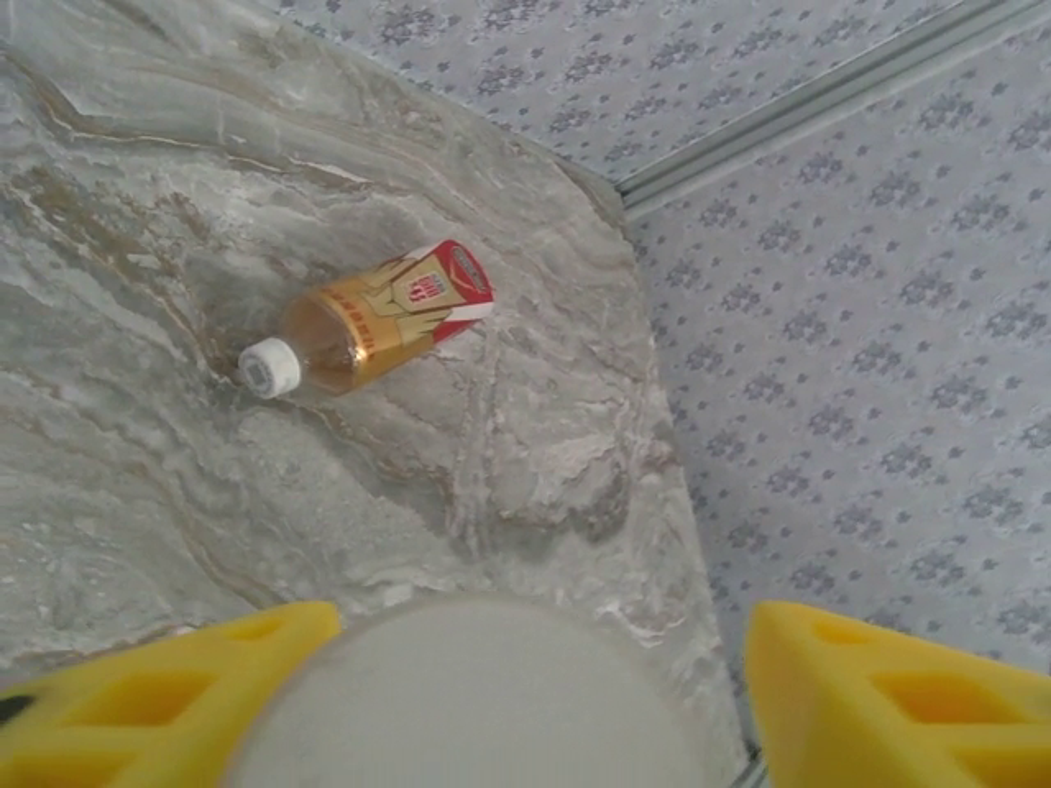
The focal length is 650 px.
Depth estimate for the bottle, please. I need it in m.
0.363
Is the width of the bottle above 0.088 m? Reply YES or NO.
NO.
